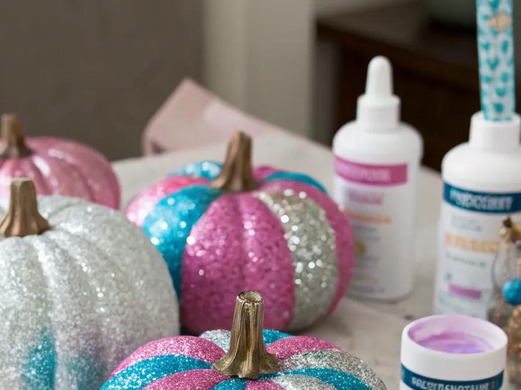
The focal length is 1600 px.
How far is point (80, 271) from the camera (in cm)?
80.0
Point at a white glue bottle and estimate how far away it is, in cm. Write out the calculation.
Position in the image: (378, 187)
Edge pixels: (376, 55), (382, 298)
Apparent size = √((382 − 376)² + (298 − 55)²) = 243 px
Real size ≈ 14.5 cm
Distance = focal length × real size ÷ apparent size = 1600 × 14.5 ÷ 243 = 95.5 cm
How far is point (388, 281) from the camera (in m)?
0.976
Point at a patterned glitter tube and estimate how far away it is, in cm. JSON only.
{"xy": [495, 45], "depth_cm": 85.6}
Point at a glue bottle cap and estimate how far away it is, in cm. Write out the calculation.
Position in the image: (378, 99)
Edge pixels: (378, 131), (379, 55)
Apparent size = √((379 − 378)² + (131 − 55)²) = 76 px
Real size ≈ 4.5 cm
Distance = focal length × real size ÷ apparent size = 1600 × 4.5 ÷ 76 = 94.7 cm
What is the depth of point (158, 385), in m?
0.712
